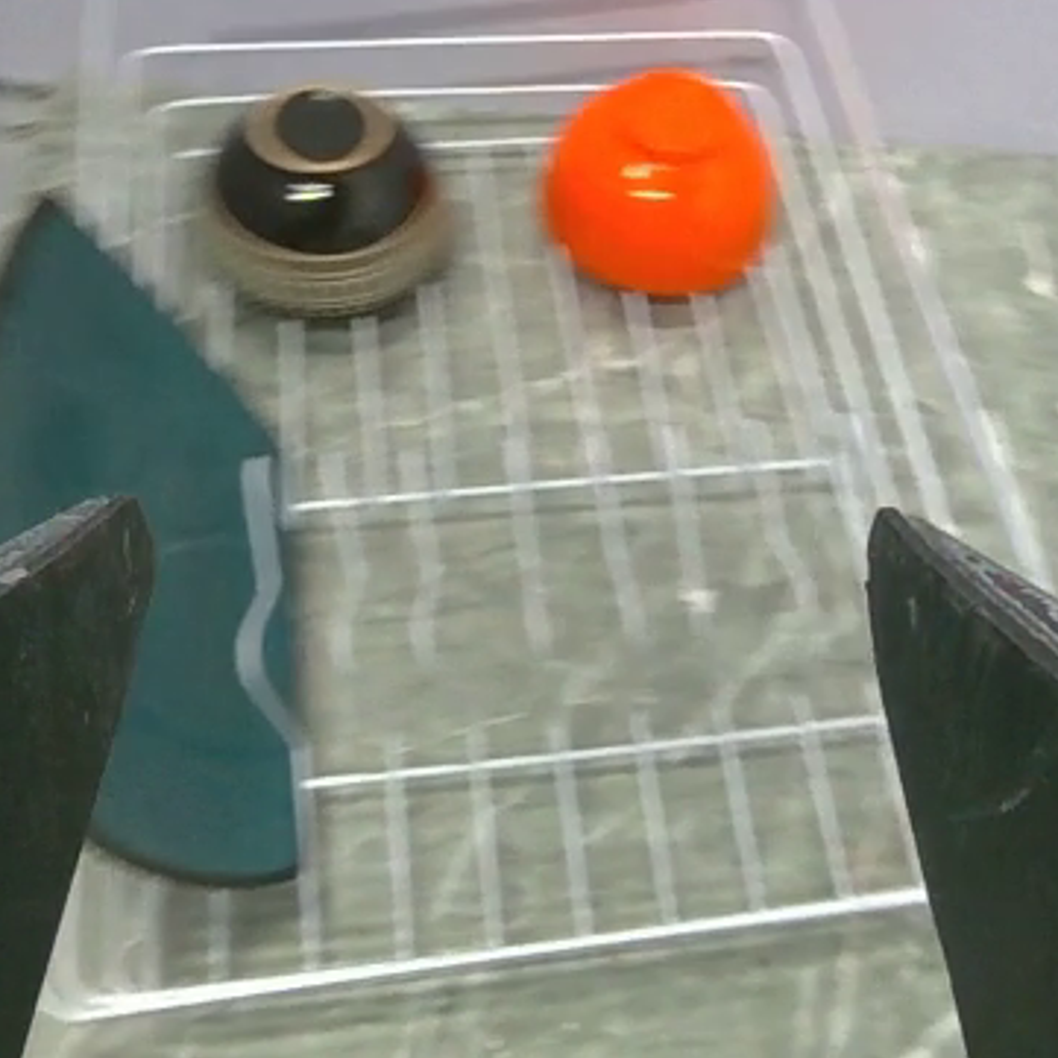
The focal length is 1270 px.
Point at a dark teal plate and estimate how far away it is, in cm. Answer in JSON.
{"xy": [95, 408], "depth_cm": 35.9}
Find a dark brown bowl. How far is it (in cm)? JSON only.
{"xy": [323, 200], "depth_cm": 51.1}
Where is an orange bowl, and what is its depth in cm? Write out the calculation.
Location: (663, 180)
Edge pixels: (540, 184), (778, 184)
Span in pixels = 778 - 540 = 238 px
True span ≈ 10.5 cm
Distance from the camera = focal length × true span / span in pixels = 1270 × 10.5 / 238 = 56.0 cm
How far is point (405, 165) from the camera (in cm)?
53.3
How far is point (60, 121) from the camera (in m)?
0.628
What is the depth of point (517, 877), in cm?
44.6
